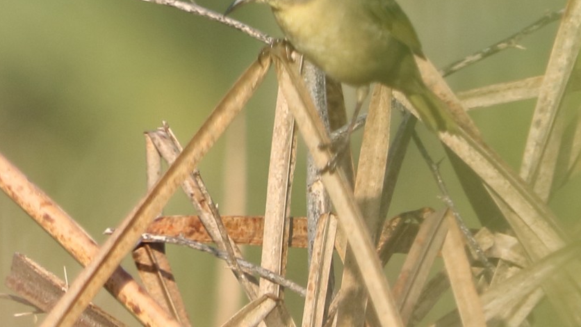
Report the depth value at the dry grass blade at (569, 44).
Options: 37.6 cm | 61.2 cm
37.6 cm
